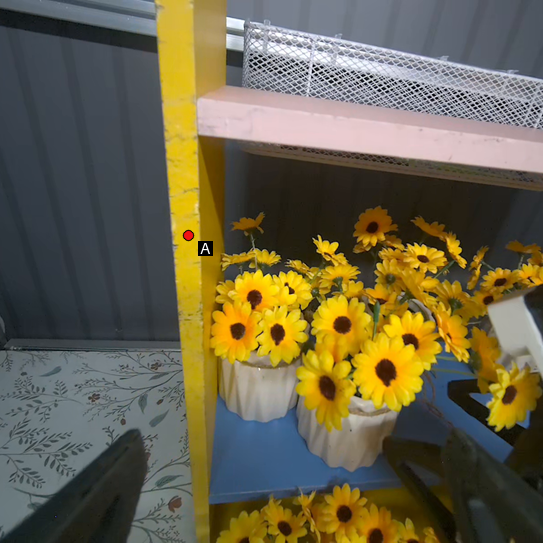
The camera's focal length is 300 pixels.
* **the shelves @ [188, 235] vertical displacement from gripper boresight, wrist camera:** up: 0.040m
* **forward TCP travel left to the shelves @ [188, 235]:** 0.066m
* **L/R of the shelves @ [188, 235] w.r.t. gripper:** left
